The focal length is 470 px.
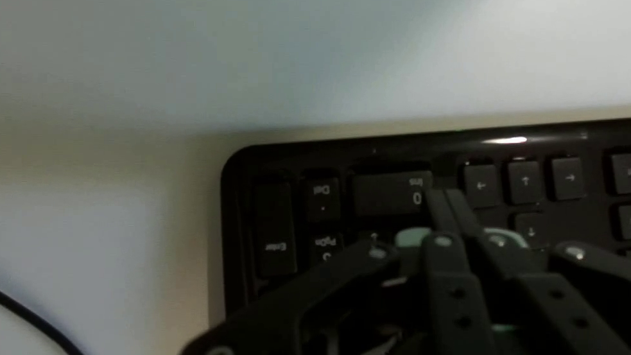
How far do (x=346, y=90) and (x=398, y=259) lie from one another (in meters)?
0.10

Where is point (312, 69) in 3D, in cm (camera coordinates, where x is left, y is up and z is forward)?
(0.1, 4.6, 20.0)

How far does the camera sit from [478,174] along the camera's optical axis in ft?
0.61

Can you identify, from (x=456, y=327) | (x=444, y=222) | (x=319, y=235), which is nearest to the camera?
(x=456, y=327)

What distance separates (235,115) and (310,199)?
1.95 inches

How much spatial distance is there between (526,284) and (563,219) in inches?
4.21

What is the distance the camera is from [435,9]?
20.2 cm

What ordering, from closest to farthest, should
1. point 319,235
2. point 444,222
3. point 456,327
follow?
point 456,327
point 444,222
point 319,235

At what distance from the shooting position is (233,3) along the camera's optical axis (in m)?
0.20

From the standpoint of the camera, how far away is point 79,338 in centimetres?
19.6

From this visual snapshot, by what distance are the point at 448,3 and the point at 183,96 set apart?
12.0cm

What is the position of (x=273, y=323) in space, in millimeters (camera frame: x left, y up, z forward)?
(8, -29, 97)

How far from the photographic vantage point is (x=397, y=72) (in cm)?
20.1

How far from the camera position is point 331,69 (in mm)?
200

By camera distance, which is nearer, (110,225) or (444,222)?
(444,222)

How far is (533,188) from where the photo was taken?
186 mm

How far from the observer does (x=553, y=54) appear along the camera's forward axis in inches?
8.01

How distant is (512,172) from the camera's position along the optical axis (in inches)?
7.31

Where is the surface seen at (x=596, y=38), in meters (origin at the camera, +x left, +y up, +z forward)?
(-0.128, 0.063, 0.204)

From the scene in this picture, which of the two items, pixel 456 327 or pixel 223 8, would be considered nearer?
pixel 456 327

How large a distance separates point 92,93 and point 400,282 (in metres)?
0.15

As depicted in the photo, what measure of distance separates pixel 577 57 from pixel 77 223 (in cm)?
22.5

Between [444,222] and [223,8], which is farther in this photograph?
[223,8]
